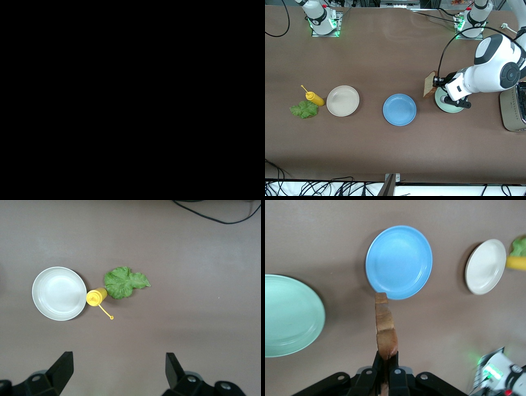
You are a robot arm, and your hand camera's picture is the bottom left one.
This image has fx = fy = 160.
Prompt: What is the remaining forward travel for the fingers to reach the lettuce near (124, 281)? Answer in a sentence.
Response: Looking down the gripper's axis, the fingertips are behind the lettuce near (124, 281) by 17.0 inches.

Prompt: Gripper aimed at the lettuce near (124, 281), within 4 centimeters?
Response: no

